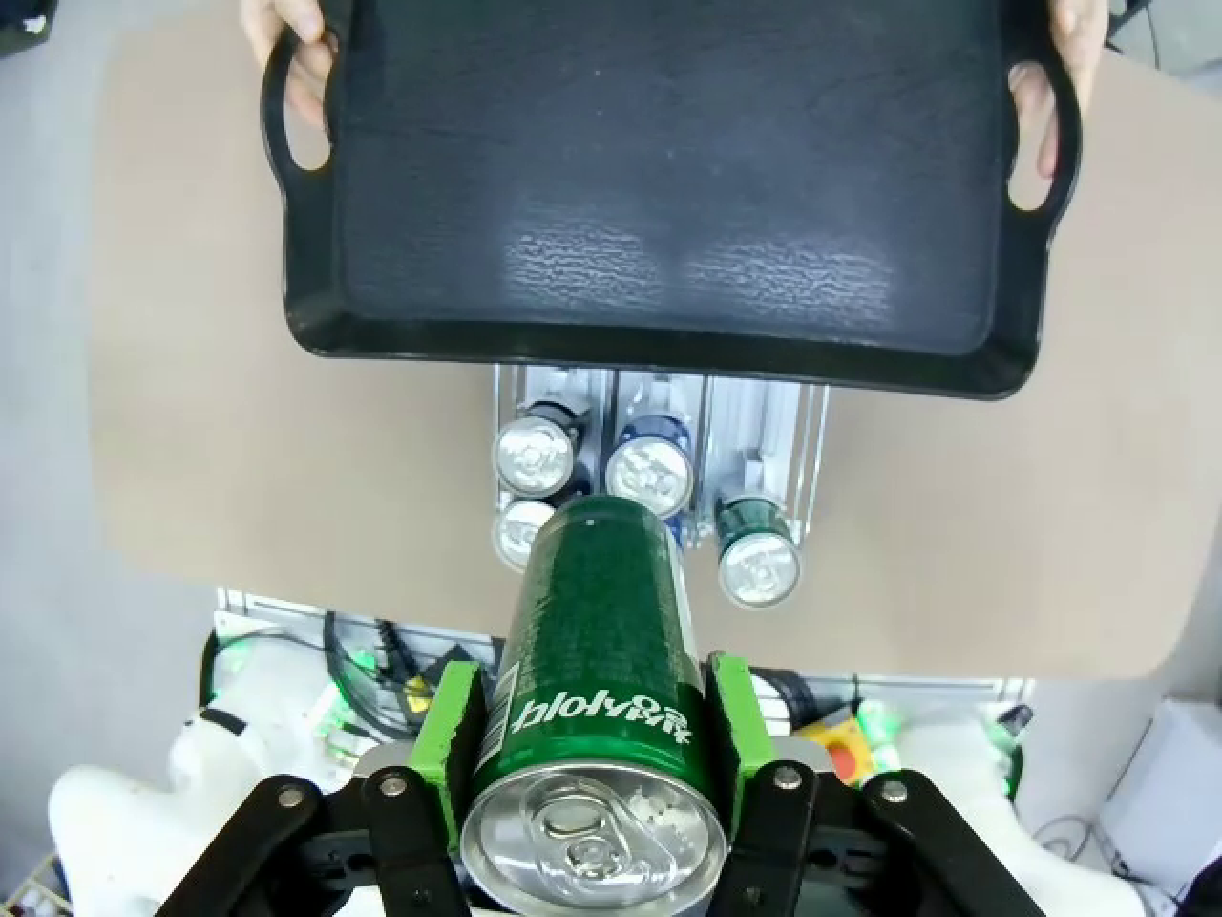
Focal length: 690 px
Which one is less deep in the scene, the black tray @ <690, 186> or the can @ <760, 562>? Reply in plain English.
Of the black tray @ <690, 186> and the can @ <760, 562>, the one in front from the camera's view is the black tray.
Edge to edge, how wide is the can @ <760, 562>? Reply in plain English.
The real-world width of the can @ <760, 562> is close to 47 millimetres.
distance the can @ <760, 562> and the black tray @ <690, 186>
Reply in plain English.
From the can @ <760, 562> to the black tray @ <690, 186> it is 225 millimetres.
